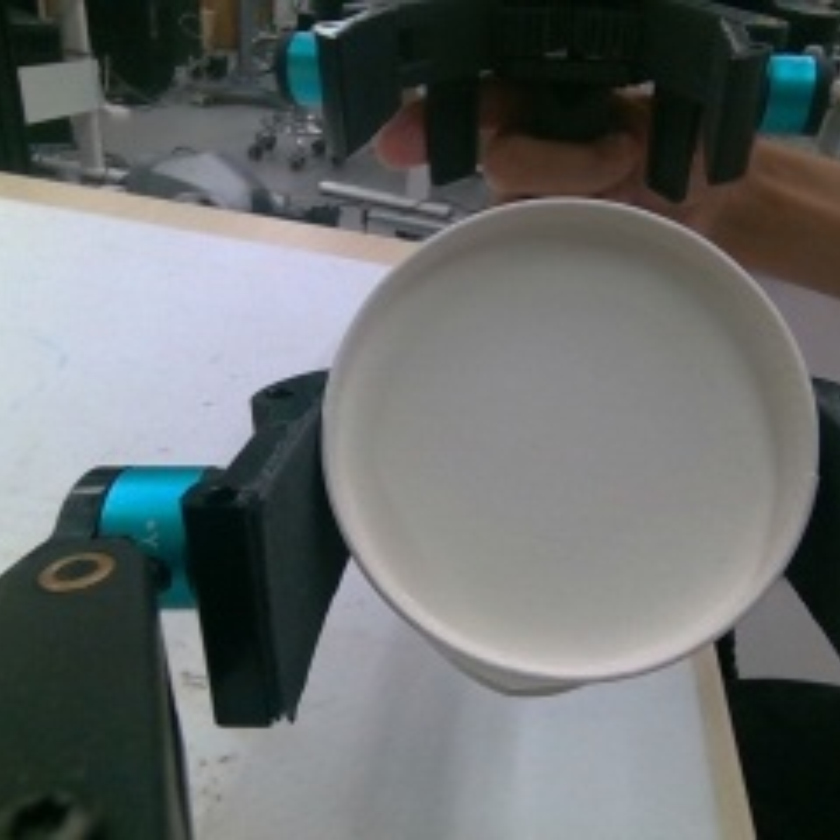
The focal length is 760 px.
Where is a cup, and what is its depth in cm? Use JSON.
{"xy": [568, 442], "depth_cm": 8.0}
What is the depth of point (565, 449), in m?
0.080
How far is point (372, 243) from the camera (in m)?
0.607
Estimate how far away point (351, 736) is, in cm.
22.6
